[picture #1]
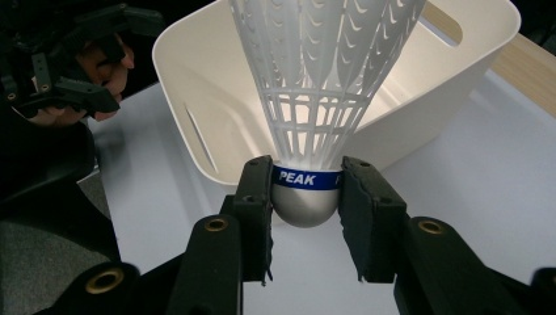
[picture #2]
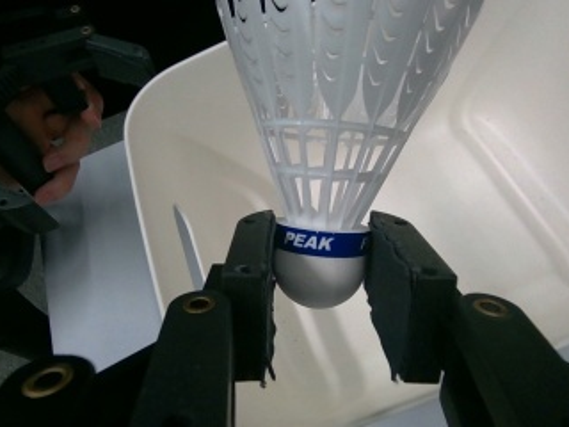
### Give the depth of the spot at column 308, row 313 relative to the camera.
0.278 meters

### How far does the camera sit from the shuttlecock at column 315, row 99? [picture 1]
0.071 meters

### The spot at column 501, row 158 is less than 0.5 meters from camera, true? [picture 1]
yes

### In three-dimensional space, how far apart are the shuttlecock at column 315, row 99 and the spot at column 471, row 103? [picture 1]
0.353 meters

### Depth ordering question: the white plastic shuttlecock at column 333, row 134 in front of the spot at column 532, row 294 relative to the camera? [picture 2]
yes

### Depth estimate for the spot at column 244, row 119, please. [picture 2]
0.246 meters

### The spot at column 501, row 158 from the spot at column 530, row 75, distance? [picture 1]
0.149 meters

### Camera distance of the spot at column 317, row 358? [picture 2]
0.265 meters

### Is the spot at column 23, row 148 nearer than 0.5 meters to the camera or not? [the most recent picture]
yes

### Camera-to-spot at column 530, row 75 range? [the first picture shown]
0.366 meters

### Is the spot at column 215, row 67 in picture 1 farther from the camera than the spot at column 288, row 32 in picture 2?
yes

